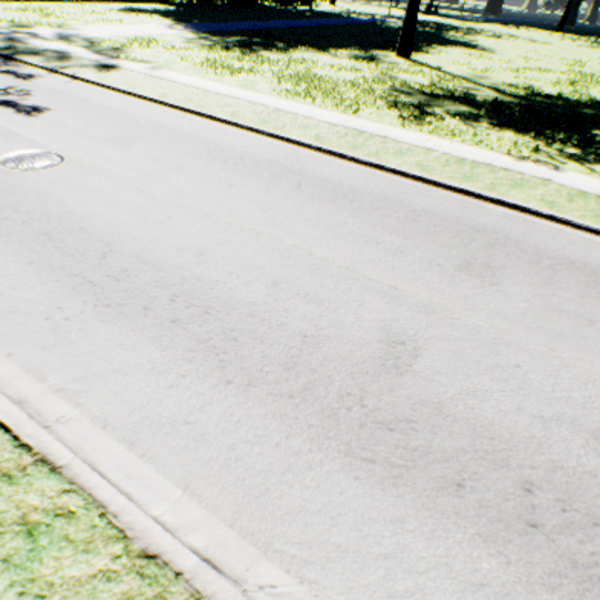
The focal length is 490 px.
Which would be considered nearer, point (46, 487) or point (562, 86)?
point (46, 487)

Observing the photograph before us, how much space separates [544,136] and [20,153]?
1381 centimetres

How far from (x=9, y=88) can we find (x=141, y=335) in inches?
481

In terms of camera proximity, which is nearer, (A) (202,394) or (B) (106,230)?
(A) (202,394)

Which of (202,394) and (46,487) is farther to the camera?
(202,394)

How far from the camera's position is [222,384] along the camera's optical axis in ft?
15.8

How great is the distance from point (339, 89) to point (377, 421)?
1592 cm

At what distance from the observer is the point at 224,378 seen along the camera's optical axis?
16.1 feet

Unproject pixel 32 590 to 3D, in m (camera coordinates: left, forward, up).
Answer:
(1.68, 2.98, -1.82)

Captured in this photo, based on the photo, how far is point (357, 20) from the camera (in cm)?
4619

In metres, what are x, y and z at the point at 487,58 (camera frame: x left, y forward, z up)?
(-11.25, 30.35, 14.56)

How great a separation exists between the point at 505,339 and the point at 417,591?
11.4ft

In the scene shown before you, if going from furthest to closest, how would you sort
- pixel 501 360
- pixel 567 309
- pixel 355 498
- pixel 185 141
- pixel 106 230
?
pixel 185 141
pixel 106 230
pixel 567 309
pixel 501 360
pixel 355 498

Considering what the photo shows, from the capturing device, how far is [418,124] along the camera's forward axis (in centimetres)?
1467

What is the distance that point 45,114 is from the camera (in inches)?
463

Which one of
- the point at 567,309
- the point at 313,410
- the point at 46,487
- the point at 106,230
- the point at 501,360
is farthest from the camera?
the point at 106,230

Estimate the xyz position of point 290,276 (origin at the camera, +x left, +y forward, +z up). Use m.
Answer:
(0.15, 6.68, 0.32)

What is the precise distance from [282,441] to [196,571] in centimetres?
136

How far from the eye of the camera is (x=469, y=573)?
11.6 feet

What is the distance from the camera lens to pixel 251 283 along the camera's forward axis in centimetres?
641

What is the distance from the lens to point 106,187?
8.49 metres

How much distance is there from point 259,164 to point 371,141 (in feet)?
11.2

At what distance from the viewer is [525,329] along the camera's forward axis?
6.22 m
